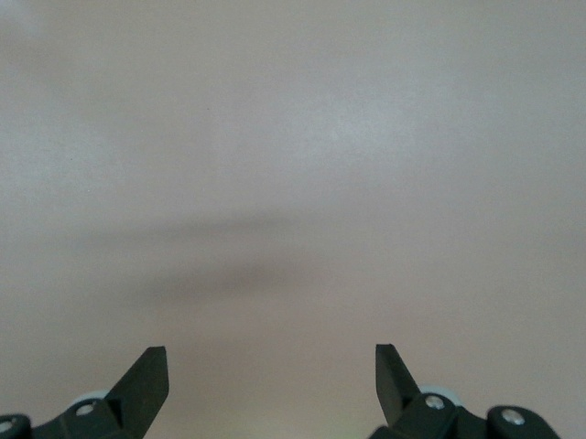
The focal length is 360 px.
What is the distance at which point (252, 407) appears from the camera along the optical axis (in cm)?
66.5

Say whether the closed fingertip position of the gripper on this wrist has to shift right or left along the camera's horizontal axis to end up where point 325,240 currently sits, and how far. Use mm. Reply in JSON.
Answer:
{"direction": "right", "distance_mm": 63}

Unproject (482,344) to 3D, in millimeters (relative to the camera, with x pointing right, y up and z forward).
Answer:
(342, -225, 640)

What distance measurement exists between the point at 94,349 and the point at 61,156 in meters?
0.354

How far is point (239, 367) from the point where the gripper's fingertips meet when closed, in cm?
54.1

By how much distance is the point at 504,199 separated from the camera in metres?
0.600

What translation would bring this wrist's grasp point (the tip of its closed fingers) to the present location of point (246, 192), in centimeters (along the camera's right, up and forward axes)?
(-7.2, 10.8, 44.3)

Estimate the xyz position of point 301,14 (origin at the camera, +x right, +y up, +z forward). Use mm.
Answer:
(10, 331, 563)

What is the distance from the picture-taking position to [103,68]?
57.9 centimetres

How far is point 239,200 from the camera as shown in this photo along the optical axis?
609 millimetres

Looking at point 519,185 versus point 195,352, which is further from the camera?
point 195,352

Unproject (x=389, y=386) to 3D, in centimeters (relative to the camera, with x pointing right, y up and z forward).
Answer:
(3.3, -5.9, 12.5)

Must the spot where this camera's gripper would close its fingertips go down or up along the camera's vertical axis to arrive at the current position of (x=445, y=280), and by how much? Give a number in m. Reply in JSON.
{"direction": "down", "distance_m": 0.045}

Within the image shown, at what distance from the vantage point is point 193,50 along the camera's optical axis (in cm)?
57.3

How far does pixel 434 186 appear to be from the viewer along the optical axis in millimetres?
599

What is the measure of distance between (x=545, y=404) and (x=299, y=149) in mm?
654

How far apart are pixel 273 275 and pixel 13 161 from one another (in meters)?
0.490

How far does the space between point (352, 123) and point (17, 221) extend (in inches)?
23.98

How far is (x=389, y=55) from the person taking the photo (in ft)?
1.869

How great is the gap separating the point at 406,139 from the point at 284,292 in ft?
1.104

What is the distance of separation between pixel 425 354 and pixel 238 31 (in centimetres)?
64.6

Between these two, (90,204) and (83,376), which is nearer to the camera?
(90,204)

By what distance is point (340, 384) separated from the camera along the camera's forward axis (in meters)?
0.655

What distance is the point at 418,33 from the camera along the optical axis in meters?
0.564
